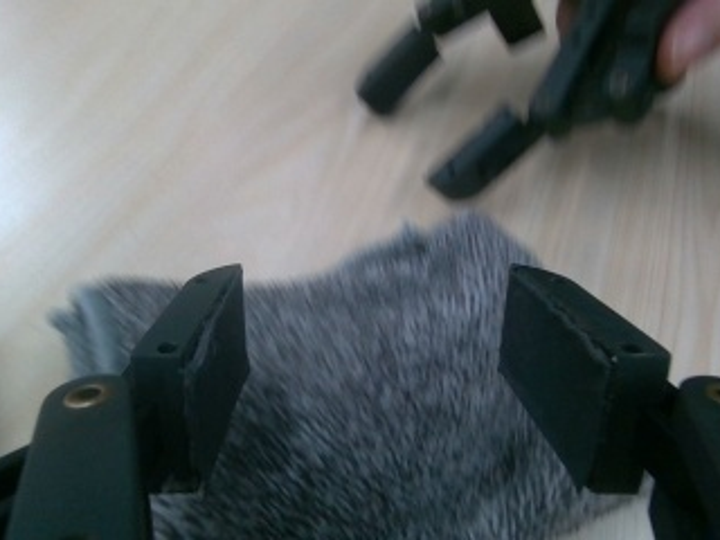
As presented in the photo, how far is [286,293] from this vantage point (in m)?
0.176

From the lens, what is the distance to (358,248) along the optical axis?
0.638 feet

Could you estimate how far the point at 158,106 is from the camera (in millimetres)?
229

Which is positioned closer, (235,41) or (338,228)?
(338,228)

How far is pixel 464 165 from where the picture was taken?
7.28 inches

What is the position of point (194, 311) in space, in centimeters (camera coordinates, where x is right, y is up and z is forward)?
(-2.7, -0.7, 7.9)

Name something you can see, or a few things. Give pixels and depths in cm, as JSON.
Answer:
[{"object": "cloth", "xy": [379, 439], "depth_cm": 14.3}]

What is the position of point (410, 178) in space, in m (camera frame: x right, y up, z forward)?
(0.022, 0.041, 0.220)

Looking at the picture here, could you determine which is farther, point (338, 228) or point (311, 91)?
point (311, 91)

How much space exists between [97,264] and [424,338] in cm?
12.3

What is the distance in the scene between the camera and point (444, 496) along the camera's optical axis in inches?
5.31

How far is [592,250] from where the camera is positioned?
0.680 ft

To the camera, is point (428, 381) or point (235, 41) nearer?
point (428, 381)

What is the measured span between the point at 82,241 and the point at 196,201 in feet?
0.153

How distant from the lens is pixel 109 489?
4.8cm

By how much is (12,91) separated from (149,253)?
0.416 ft

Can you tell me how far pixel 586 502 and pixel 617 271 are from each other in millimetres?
100

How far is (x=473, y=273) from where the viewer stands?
0.599ft
